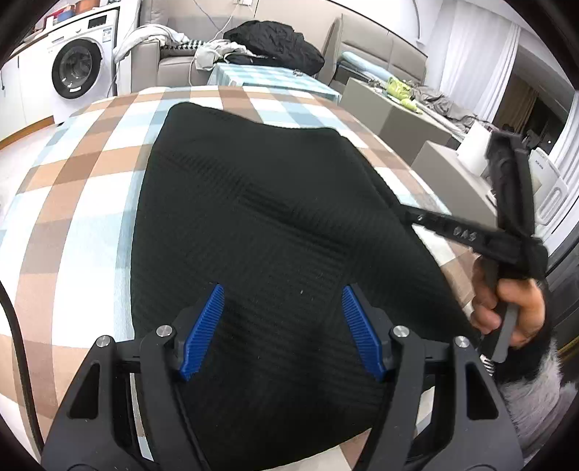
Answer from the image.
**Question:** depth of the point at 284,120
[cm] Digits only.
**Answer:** 38.9

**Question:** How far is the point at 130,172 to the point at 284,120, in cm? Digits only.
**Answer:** 29.4

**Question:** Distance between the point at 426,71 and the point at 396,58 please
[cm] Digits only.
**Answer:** 100.3

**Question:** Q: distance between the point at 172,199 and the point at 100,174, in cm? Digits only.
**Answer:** 13.6

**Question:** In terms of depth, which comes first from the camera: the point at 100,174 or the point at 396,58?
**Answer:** point at 100,174

